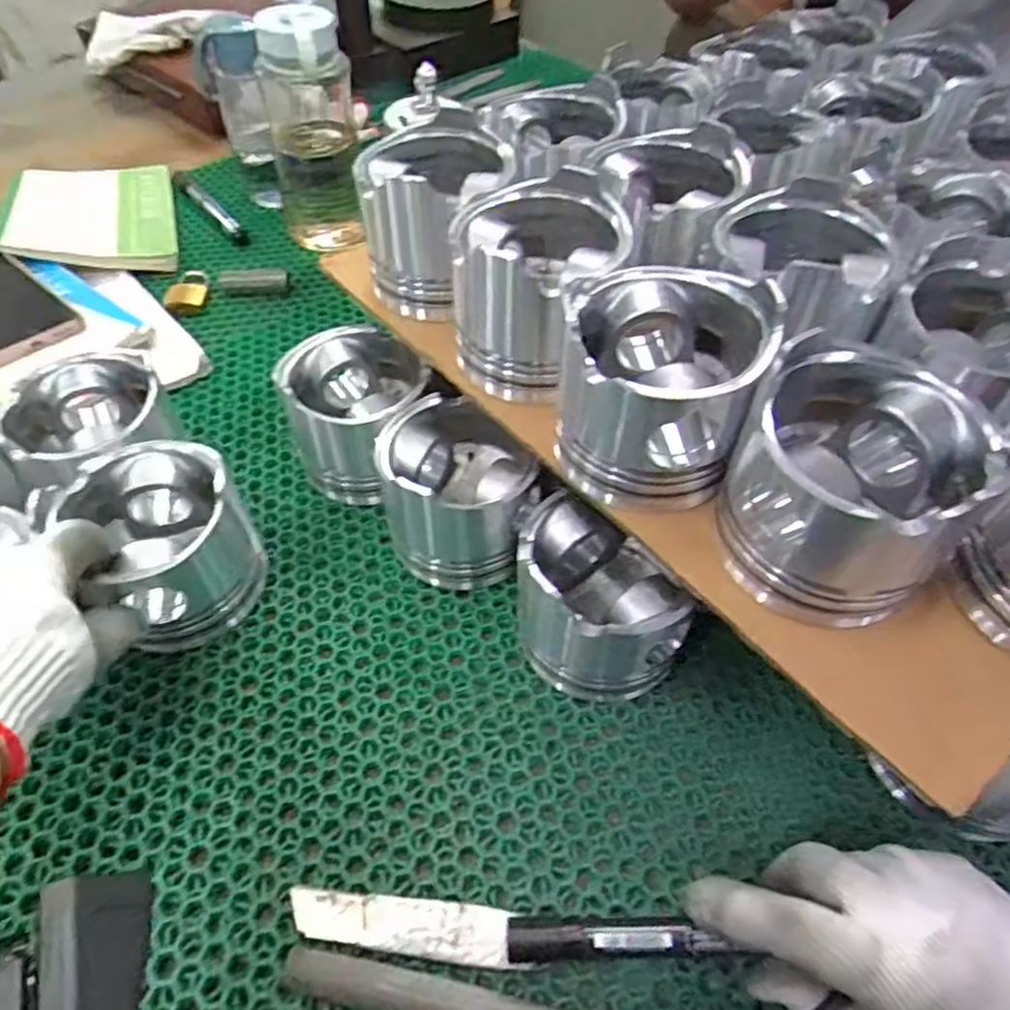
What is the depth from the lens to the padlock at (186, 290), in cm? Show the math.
Edge pixels: (164, 294), (209, 294)
Actual size across the view ≈ 3.9 cm
Size in pixels = 209 − 164 = 45 px
Focal length ≈ 700 px
Distance = focal length × actual size / size in pixels = 700 × 3.9 / 45 = 60.7 cm
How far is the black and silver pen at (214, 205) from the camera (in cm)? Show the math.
Edge pixels: (175, 172), (248, 244)
Actual size across the view ≈ 10.2 cm
Size in pixels = √((248 − 175)² + (244 − 172)²) = 103 px
Distance = focal length × actual size / size in pixels = 700 × 10.2 / 103 = 69.3 cm
